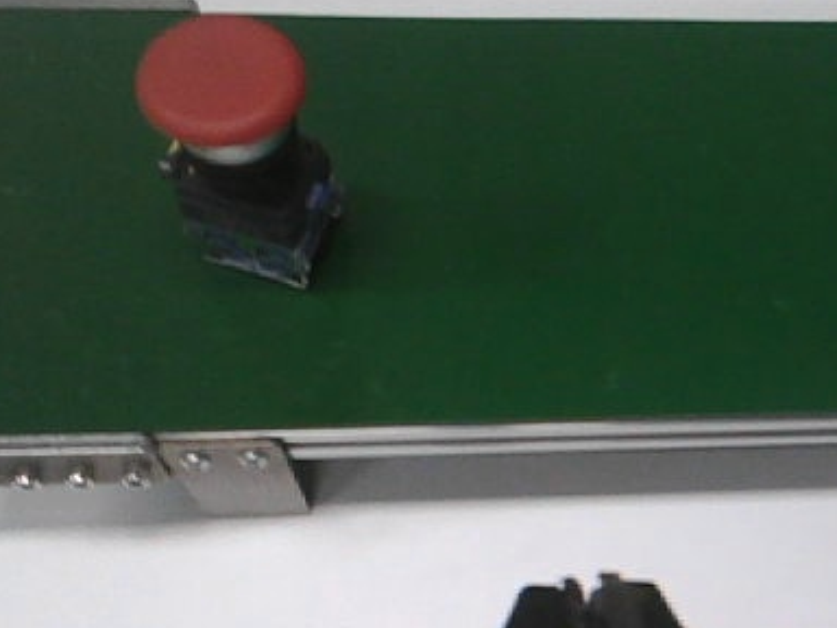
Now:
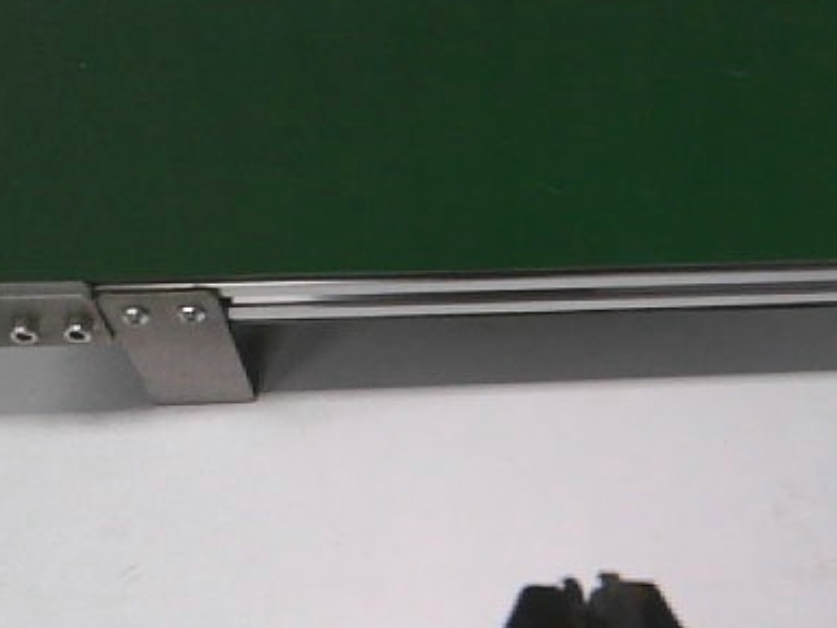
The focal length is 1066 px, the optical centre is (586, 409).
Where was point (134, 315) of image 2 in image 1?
[194, 461]
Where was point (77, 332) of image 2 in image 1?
[134, 481]
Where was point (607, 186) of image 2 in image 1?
[683, 318]
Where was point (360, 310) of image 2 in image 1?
[426, 451]
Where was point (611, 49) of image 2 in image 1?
[688, 155]
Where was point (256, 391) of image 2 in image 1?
[311, 503]
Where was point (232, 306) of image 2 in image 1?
[294, 447]
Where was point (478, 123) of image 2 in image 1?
[549, 243]
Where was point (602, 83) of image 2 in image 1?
[679, 197]
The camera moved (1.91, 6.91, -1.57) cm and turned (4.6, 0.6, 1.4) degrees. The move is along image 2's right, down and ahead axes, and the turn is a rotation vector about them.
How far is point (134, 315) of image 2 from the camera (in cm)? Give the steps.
Match in image 1: (194, 461)
Lens distortion: small
Without the rotation = (194, 461) rotated by (-4.6, -0.6, -1.4) degrees = (181, 558)
Shift in y = 558 - 315 = 243 px
Pixels from centre = 558 - 409 = 149 px
Depth = (focal length * move down - pixels from centre * move ahead) / shift = (1066 * 6.91 - 149 * (-1.57)) / 243 = (7366.06 - (-233.93)) / 243 = 7599.99 / 243 = 31.3 cm
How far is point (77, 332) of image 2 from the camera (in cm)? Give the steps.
Match in image 1: (134, 481)
Lens distortion: small
Without the rotation = (134, 481) rotated by (-4.6, -0.6, -1.4) degrees = (120, 580)
Shift in y = 580 - 332 = 248 px
Pixels from centre = 580 - 409 = 171 px
Depth = (focal length * move down - pixels from centre * move ahead) / shift = (1066 * 6.91 - 171 * (-1.57)) / 248 = (7366.06 - (-268.47)) / 248 = 7634.53 / 248 = 30.8 cm
